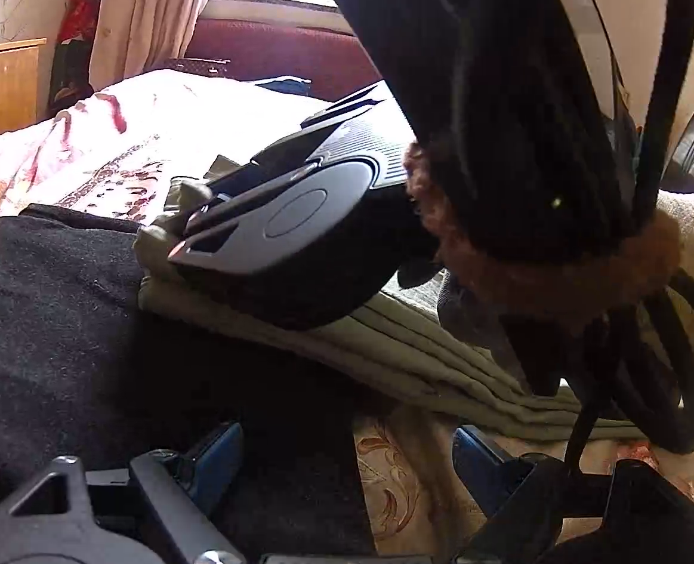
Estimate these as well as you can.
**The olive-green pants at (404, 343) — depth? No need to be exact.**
The olive-green pants at (404, 343) is at a depth of 21 centimeters.

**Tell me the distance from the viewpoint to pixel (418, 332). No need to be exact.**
The distance from the camera to pixel (418, 332) is 21 centimeters.

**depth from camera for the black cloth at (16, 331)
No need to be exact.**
The depth of the black cloth at (16, 331) is 15 centimeters.

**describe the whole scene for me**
Wrist or handheld gripper view over a bed, with black fabric on the left and folded olive-green cloth in the middle. A grey and black gripper-like device with a dark sleeve trimmed in brown fuzz reaches in from the upper right. Behind it are brightly lit white bedding with red patterns, a dark red headboard or backrest, and a pinkish curtain.

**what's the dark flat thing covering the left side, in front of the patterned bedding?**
It's a piece of black fabric, probably a garment, laid out on the bed.

